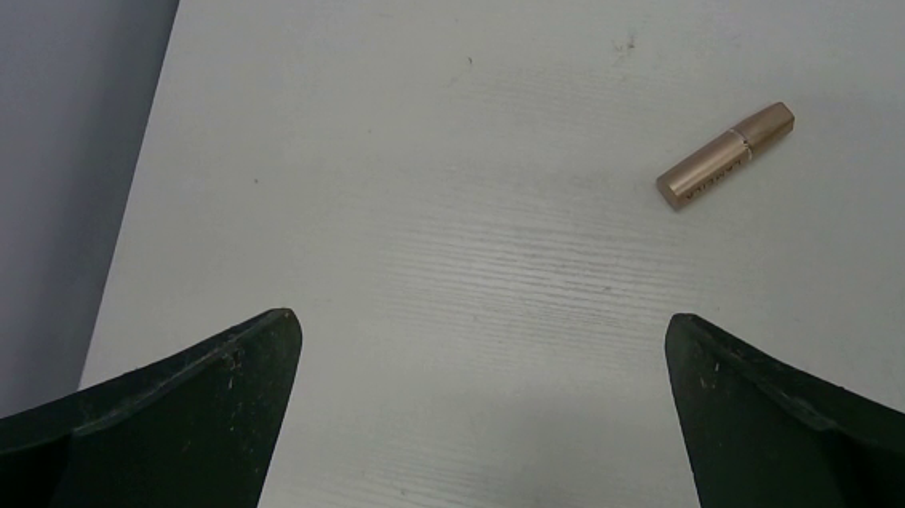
left/right shift for the gold LAMEILA tube at (683, 182) (m; positive means right) ... +0.100
the gold LAMEILA tube at (683, 182) z-depth (m) ... 0.334
